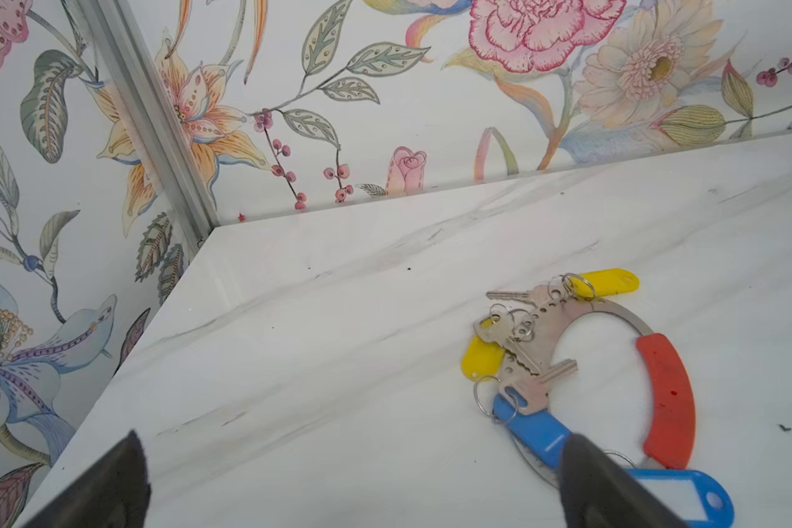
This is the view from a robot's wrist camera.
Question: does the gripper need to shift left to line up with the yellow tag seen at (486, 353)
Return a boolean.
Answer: false

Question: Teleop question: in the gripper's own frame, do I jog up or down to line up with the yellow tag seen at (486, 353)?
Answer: down

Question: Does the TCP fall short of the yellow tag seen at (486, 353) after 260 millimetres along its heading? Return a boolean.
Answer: false

